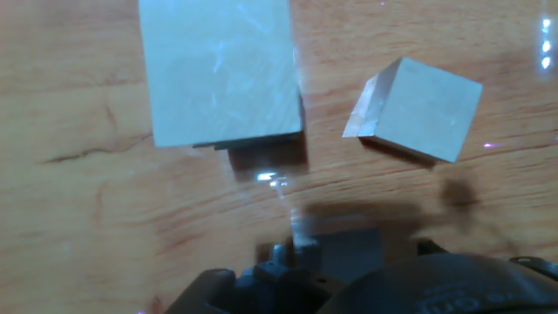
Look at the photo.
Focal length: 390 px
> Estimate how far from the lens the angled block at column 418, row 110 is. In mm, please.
Close to 269 mm.
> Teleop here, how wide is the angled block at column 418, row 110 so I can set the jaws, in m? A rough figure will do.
roughly 0.06 m
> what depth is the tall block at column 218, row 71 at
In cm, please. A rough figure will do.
Around 15 cm.
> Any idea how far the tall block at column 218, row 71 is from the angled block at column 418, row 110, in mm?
approx 166 mm
